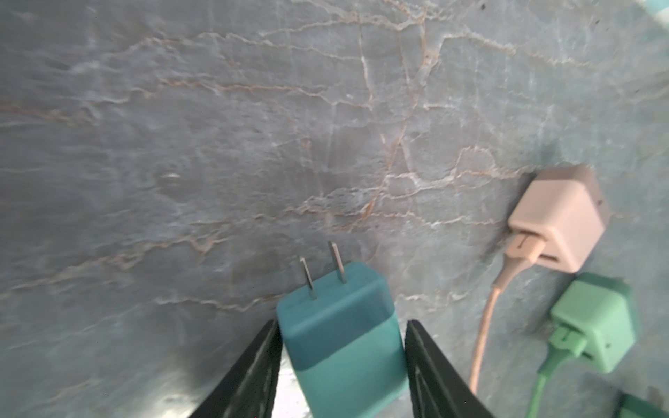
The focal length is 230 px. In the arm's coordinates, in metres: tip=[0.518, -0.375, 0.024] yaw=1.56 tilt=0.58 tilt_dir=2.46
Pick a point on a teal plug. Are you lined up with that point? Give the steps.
Teal plug: pixel (338, 318)
Spot straight below the gripper: (336, 336)
Error right in the image ~ -0.005 m
Error up in the image ~ 0.013 m
Image right, in the arm's axes = (cos(yaw), sin(yaw)) = (cos(1.56), sin(1.56)) = (0.011, 1.000)
Image up, in the arm's axes = (-sin(yaw), cos(yaw)) = (-1.000, 0.011)
Move = error right * image right + error up * image up = -0.005 * (0.011, 1.000) + 0.013 * (-1.000, 0.011) = (-0.013, -0.005) m
New position = tip + move = (0.518, -0.375) + (-0.013, -0.005) = (0.505, -0.380) m
Distance to move = sqrt((-0.013)**2 + (-0.005)**2) = 0.014 m
Lined up (within 0.02 m)? 0.014 < 0.02, so yes
